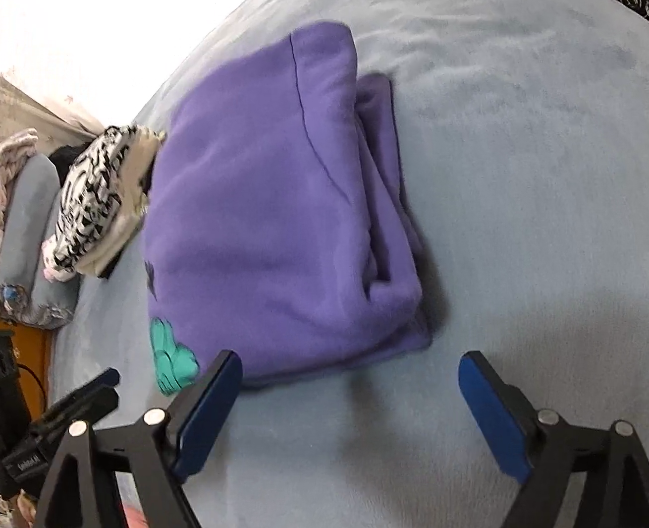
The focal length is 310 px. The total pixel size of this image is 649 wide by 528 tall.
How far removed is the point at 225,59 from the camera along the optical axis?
1.810 feet

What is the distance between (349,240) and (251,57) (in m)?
0.200

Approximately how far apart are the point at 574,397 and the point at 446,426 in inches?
2.54

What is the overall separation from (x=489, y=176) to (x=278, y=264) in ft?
0.419

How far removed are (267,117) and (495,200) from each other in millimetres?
155

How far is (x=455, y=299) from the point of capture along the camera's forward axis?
0.138m

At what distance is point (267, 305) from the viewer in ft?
0.529

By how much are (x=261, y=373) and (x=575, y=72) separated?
0.965ft

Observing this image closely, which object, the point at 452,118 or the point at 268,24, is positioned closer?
the point at 452,118

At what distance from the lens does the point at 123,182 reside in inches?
19.14

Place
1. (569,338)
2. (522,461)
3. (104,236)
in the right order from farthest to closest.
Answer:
(104,236) > (569,338) > (522,461)

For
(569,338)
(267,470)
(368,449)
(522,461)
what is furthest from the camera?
(267,470)

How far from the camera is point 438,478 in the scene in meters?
0.116

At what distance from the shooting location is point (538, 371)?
105mm

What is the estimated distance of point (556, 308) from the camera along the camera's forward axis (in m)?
0.108

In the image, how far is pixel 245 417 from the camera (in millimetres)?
194

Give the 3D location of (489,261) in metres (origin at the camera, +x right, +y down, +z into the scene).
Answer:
(0.080, -0.001, 0.133)

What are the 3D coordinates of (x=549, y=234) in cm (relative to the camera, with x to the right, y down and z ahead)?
(10.8, -1.5, 11.7)

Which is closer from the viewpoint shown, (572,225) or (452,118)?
(572,225)

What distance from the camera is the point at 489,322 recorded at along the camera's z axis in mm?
125

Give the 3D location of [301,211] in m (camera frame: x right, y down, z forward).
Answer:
(-0.013, -0.028, 0.163)

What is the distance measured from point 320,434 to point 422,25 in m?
0.375

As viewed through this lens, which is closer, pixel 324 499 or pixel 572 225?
pixel 572 225
